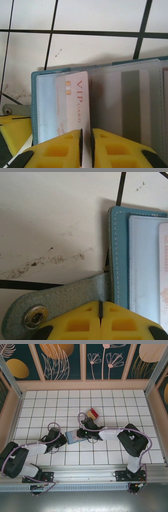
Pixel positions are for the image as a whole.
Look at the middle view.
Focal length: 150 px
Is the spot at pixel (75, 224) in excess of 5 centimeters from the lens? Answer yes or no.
yes
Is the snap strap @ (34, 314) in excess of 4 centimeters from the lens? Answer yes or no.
yes
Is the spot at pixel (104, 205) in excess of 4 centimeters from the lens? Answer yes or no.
yes
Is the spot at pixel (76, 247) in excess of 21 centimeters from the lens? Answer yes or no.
no
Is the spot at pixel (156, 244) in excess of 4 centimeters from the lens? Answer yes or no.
yes
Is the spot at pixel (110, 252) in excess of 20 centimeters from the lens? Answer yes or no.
no
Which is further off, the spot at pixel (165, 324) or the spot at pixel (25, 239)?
spot at pixel (165, 324)
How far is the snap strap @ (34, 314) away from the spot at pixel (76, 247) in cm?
4
